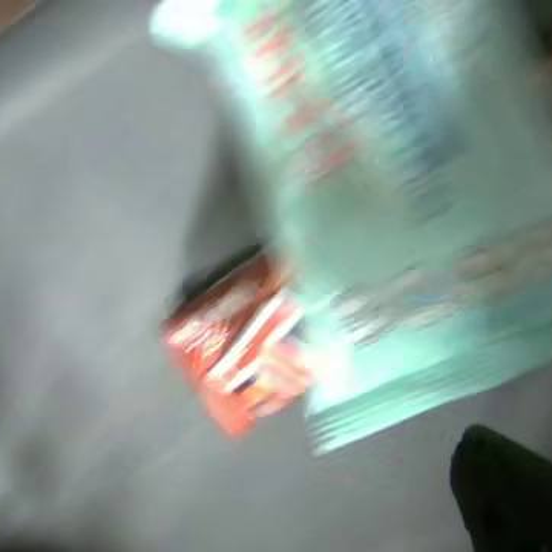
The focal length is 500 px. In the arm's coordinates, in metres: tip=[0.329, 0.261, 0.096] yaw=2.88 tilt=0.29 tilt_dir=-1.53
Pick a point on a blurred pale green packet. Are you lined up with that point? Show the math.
Blurred pale green packet: at (437, 200)
Going straight down, the gripper lands at: (224, 352)
Offset right in the image ~ 0.052 m
Offset up in the image ~ 0.047 m
Image right, in the arm's axes = (cos(yaw), sin(yaw)) = (cos(2.88), sin(2.88)) = (-0.966, 0.259)
Image up, in the arm's axes = (-sin(yaw), cos(yaw)) = (-0.259, -0.966)
Move = offset right * image right + offset up * image up = 0.052 * (-0.966, 0.259) + 0.047 * (-0.259, -0.966) = (-0.062, -0.032) m
Goal = tip + move = (0.329, 0.261) + (-0.062, -0.032) = (0.267, 0.229) m
Distance to move = sqrt((-0.062)**2 + (-0.032)**2) = 0.070 m
Lined up (within 0.02 m)? 0.070 >= 0.02, so no
